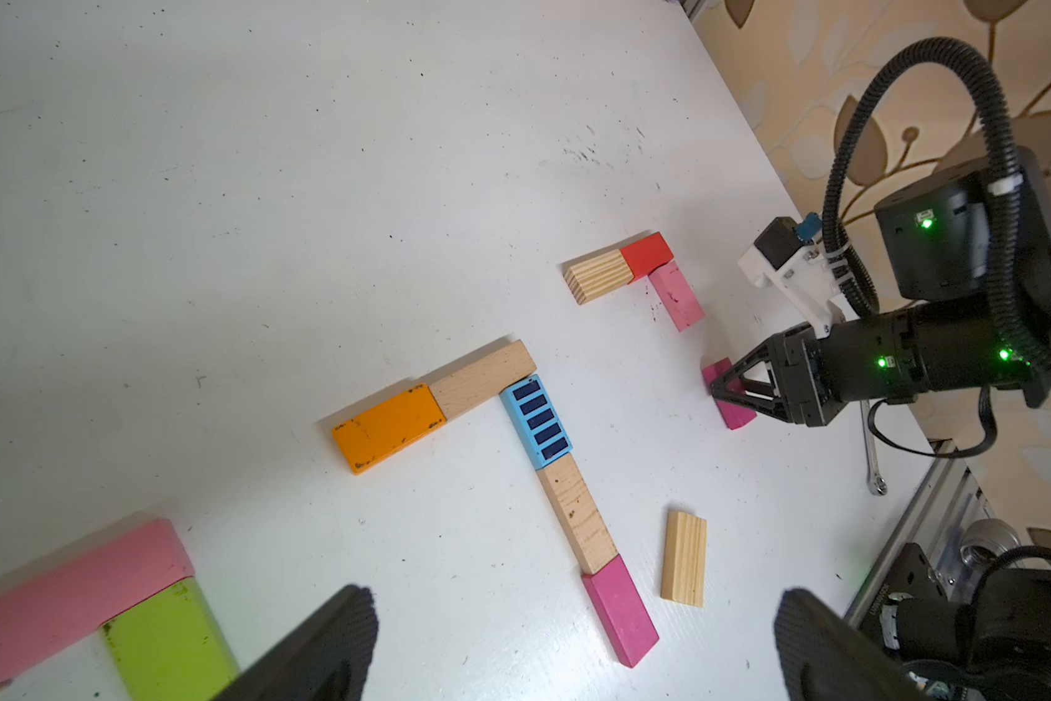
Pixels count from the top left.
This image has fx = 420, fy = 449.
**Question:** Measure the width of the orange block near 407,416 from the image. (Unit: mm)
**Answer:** 28 millimeters.

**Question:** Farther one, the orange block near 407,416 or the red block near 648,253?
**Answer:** The red block.

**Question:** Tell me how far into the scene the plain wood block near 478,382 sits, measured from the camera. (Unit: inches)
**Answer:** 11.1 inches.

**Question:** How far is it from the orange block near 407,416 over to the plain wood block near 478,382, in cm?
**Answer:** 4.9 centimeters.

